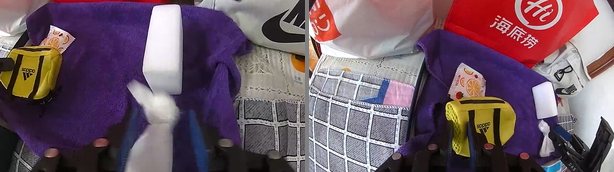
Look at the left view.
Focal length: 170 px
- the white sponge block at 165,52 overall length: 3 inches
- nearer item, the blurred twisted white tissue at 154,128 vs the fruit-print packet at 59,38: The blurred twisted white tissue
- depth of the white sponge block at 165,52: 5 inches
